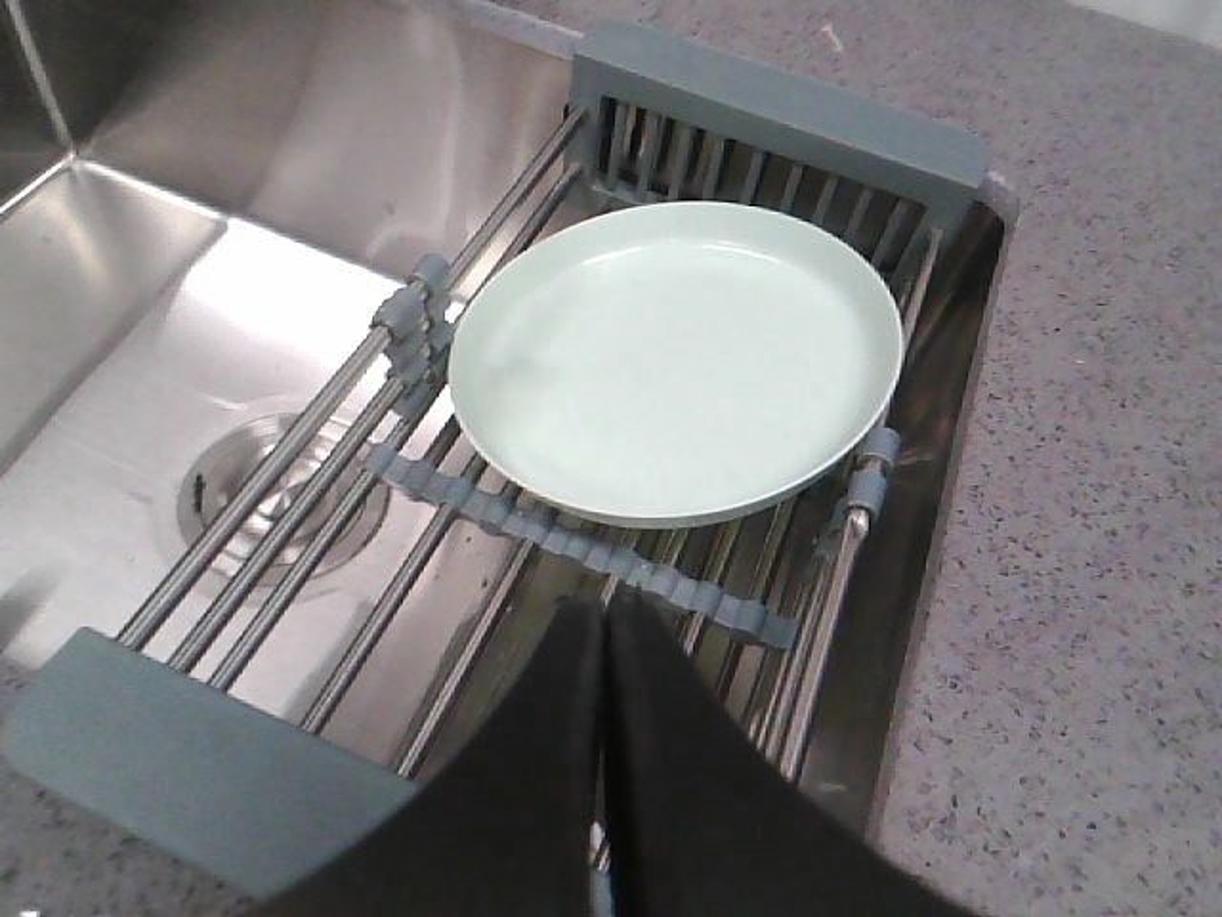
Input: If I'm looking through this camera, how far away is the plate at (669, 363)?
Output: 402 mm
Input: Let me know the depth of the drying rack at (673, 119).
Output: 442 mm
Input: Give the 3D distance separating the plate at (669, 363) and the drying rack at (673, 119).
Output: 123 mm
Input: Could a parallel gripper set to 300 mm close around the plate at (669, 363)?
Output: Yes
